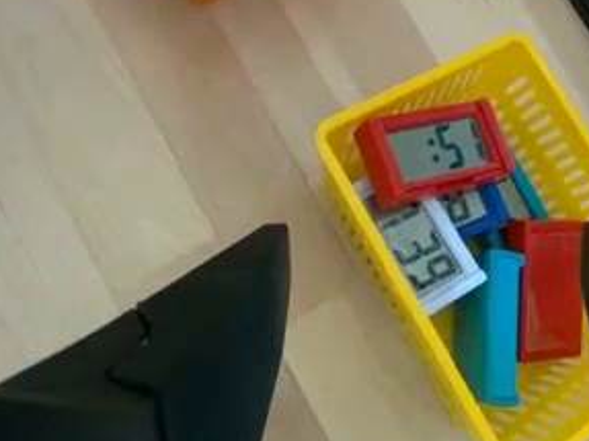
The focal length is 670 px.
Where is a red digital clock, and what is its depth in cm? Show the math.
Location: (436, 152)
Edges: (425, 111), (446, 193)
Apparent size = √((446 − 425)² + (193 − 111)²) = 85 px
Physical size ≈ 3.4 cm
Depth = focal length × physical size ÷ apparent size = 670 × 3.4 ÷ 85 = 26.8 cm
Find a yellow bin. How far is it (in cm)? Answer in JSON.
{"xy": [532, 433], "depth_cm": 26.0}
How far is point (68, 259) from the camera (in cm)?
26.6
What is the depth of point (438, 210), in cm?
28.2
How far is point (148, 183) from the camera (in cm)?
28.5
